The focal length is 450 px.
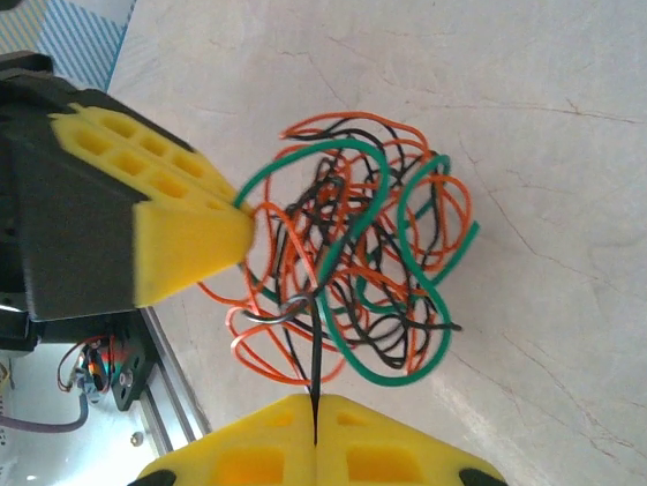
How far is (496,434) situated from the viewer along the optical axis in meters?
0.164

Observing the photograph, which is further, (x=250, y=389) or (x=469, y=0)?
(x=250, y=389)

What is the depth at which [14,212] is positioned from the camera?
0.388ft

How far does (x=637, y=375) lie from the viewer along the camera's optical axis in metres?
0.138

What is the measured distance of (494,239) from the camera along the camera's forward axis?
0.176 metres

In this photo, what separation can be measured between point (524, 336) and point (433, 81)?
0.385 ft

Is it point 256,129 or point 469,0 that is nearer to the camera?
point 469,0

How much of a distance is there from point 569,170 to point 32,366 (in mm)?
699

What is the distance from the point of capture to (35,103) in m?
0.128

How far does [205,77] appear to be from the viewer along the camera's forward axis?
1.206 ft

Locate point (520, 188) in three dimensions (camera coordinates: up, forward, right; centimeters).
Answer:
(2.0, 17.1, 7.3)

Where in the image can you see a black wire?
(316, 375)

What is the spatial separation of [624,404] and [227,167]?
26.4cm

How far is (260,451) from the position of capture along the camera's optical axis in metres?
0.071

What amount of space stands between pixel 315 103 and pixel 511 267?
0.150 metres

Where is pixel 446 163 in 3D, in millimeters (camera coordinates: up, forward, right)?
(32, 187, 50)

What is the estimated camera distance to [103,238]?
0.119 m

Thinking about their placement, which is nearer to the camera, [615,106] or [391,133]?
[615,106]
